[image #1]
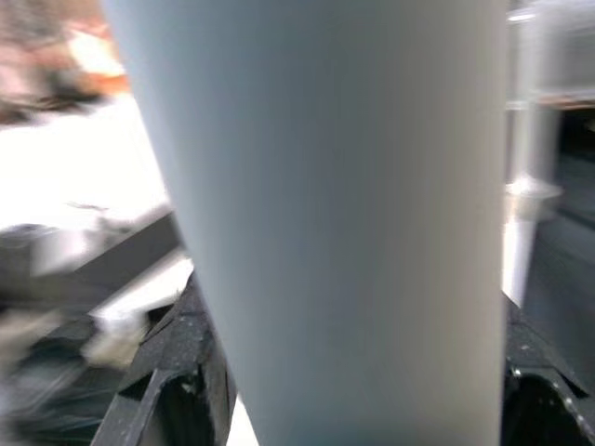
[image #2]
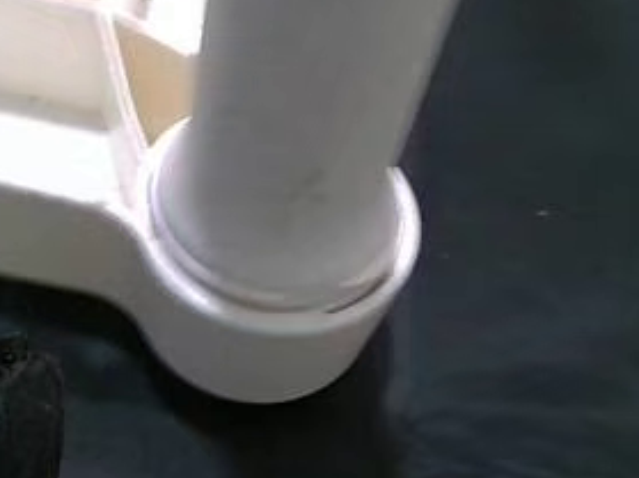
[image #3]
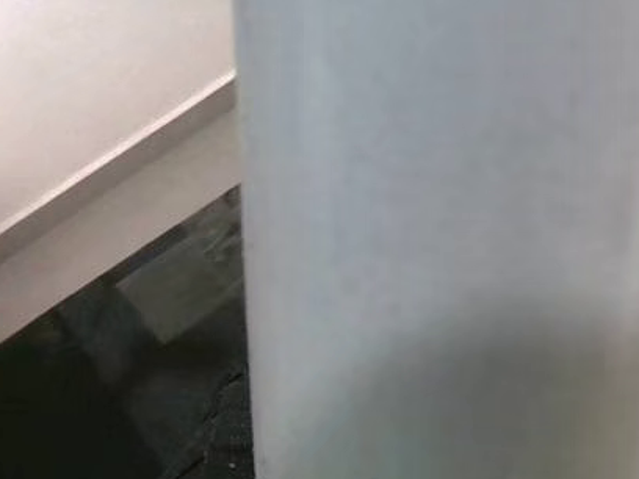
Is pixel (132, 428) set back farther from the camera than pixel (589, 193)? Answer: yes
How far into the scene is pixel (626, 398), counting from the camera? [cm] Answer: 4.7
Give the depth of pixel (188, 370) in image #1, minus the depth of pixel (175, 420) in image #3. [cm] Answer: -24.5
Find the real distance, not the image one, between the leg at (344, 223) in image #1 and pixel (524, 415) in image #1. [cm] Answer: 4.9
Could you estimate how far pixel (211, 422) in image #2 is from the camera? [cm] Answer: 18.5
